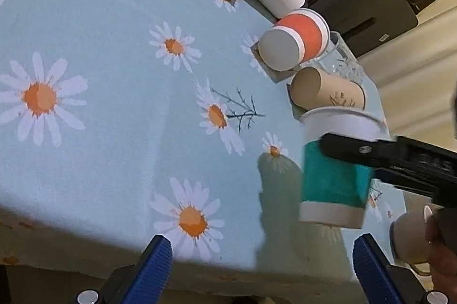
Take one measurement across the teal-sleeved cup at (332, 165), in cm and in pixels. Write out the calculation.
Physical size ≈ 5.7 cm
Edge pixels: (303, 161), (372, 171)
Size in pixels = √((372 - 303)² + (171 - 161)²) = 70 px
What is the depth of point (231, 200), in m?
0.235
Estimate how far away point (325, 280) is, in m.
0.299
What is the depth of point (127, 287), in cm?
7.7
